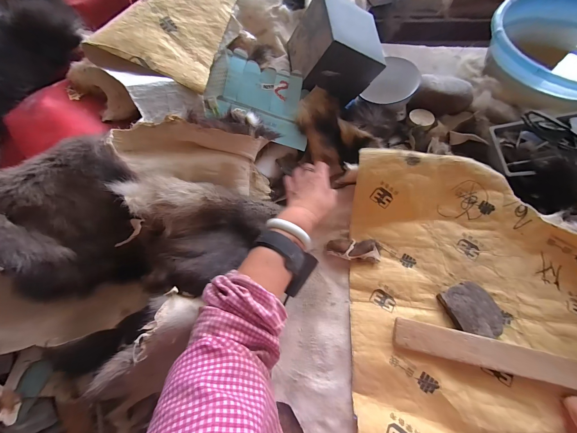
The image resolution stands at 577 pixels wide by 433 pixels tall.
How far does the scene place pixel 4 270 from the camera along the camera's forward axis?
0.27 m

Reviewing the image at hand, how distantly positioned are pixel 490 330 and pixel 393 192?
269mm

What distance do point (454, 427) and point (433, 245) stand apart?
0.888ft

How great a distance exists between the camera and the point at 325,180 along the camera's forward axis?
0.42 metres

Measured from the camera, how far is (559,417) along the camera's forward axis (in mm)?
360

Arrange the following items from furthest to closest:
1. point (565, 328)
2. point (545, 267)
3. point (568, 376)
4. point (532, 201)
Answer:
point (532, 201) → point (545, 267) → point (565, 328) → point (568, 376)

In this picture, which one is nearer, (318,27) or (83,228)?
(83,228)

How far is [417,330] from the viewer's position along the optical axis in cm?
38.7

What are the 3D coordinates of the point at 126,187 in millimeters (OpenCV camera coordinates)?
(-202, -36, 313)

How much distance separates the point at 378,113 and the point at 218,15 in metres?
0.36

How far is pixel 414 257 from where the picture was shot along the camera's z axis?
0.47 metres

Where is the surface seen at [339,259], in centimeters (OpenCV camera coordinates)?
(9.6, 8.0, 47.0)

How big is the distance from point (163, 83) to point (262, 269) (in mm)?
343

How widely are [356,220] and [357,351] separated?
225 mm

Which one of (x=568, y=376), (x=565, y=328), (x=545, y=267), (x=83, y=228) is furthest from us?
(x=545, y=267)

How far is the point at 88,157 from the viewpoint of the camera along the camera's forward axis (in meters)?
0.32

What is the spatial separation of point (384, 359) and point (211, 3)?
0.68 m

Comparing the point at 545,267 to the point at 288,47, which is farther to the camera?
the point at 288,47

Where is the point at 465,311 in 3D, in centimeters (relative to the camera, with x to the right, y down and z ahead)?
(29.2, 15.6, 41.3)

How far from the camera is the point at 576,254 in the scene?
43.7 centimetres

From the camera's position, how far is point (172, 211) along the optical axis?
0.33 meters

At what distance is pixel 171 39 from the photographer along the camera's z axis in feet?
1.40

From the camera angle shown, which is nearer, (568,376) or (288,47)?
(568,376)
